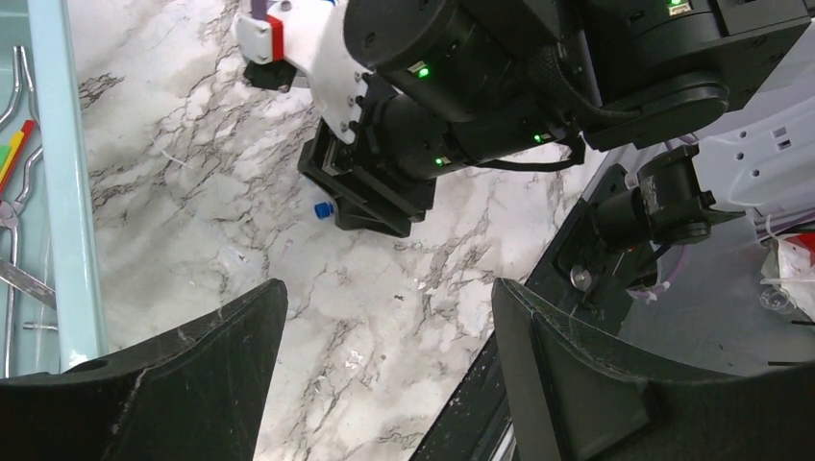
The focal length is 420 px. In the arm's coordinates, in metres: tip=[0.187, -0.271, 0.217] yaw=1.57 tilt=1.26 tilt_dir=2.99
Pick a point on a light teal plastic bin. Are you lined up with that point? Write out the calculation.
Light teal plastic bin: pixel (58, 252)
Where the gripper would land if lowered straight down: (292, 343)
Error right in the image ≈ -0.114 m
Error up in the image ≈ 0.015 m
Image right, in the arm's axes = (cos(yaw), sin(yaw)) = (cos(1.57), sin(1.57)) = (0.001, 1.000)
Image up, in the arm's axes = (-sin(yaw), cos(yaw)) = (-1.000, 0.001)
Move = error right × image right + error up × image up = -0.114 × (0.001, 1.000) + 0.015 × (-1.000, 0.001) = (-0.015, -0.114) m
Goal = tip + move = (0.187, -0.271) + (-0.015, -0.114) = (0.172, -0.385) m
Length of the move = √((-0.015)² + (-0.114)²) = 0.115 m
Lined up (within 0.02 m)? 0.115 ≥ 0.02, so no
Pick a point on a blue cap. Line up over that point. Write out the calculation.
Blue cap: pixel (321, 208)
Where the gripper would land if lowered straight down: (292, 343)
Error right in the image ≈ 0.013 m
Error up in the image ≈ 0.113 m
Image right, in the arm's axes = (cos(yaw), sin(yaw)) = (cos(1.57), sin(1.57)) = (0.001, 1.000)
Image up, in the arm's axes = (-sin(yaw), cos(yaw)) = (-1.000, 0.001)
Move = error right × image right + error up × image up = 0.013 × (0.001, 1.000) + 0.113 × (-1.000, 0.001) = (-0.113, 0.013) m
Goal = tip + move = (0.187, -0.271) + (-0.113, 0.013) = (0.074, -0.258) m
Length of the move = √((-0.113)² + 0.013²) = 0.114 m
Lined up to begin with (within 0.02 m)? 0.114 ≥ 0.02, so no
